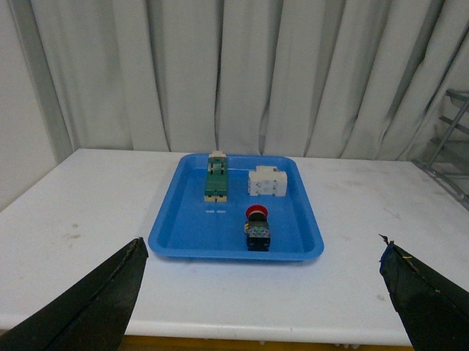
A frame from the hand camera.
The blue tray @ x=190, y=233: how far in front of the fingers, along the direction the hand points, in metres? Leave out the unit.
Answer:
0.303
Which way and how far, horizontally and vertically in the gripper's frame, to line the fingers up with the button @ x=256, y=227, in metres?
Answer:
right: 0.027, then down: 0.224
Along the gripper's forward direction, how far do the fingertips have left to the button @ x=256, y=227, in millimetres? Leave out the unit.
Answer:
282
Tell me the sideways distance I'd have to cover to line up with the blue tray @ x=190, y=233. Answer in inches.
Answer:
left: 3.2
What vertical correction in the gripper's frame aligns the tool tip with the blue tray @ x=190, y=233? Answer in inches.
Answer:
down: 10.0
